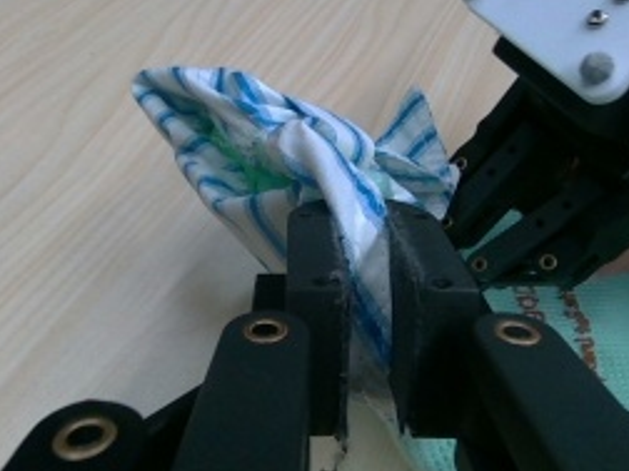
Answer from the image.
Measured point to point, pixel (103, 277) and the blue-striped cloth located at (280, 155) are 13.4 cm apart.
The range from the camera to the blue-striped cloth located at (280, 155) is 11.7 cm.
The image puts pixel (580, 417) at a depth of 5.7 cm.
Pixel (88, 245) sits 22.8 cm from the camera.
